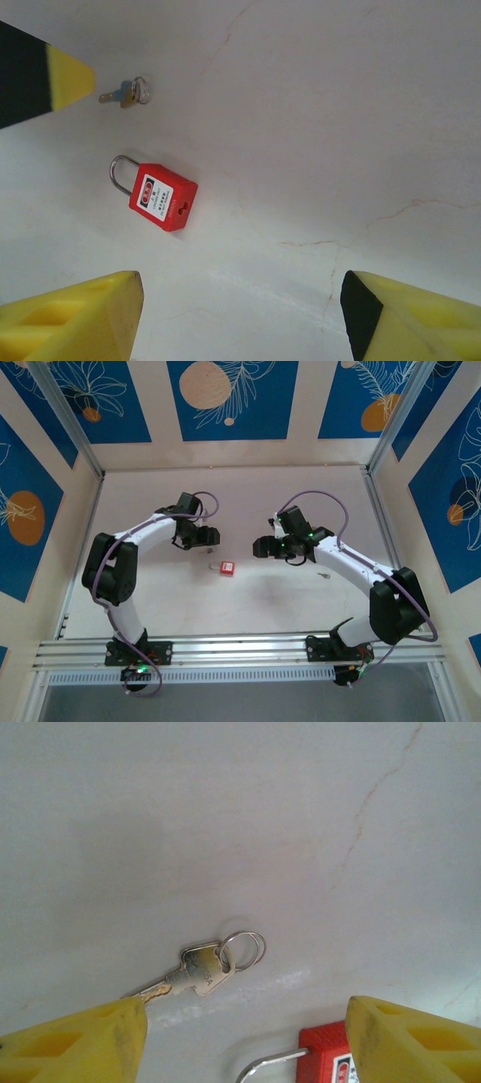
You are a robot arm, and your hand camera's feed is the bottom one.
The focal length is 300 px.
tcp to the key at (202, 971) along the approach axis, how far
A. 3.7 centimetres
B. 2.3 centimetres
A
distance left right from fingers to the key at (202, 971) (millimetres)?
left by 19 millimetres
